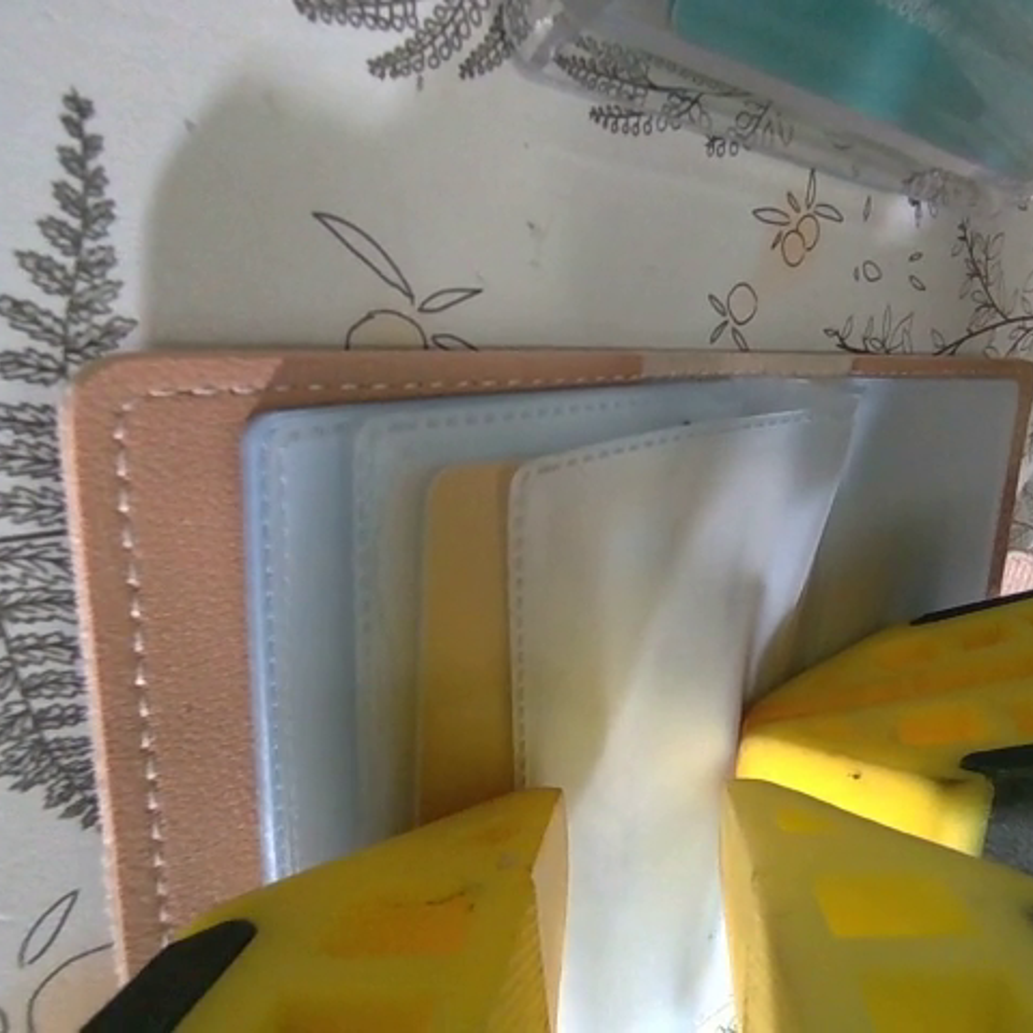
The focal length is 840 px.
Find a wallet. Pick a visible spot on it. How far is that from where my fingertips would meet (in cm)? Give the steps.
Where the fingertips would meet: at (645, 824), depth ~ 9.4 cm
Wallet: at (347, 549), depth ~ 7.7 cm
Forward = object depth - fingertip depth = 7.7 - 9.4 = -1.7 cm
Right of the fingertips ~ -2.8 cm
Down from the fingertips ~ -3.1 cm
Total distance = sqrt(forward**2 + right**2 + down**2) = sqrt((-1.7)**2 + (-2.8)**2 + (-3.1)**2) = 4.5 cm
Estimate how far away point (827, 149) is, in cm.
11.8
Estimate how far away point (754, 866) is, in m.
0.074
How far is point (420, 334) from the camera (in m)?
0.085
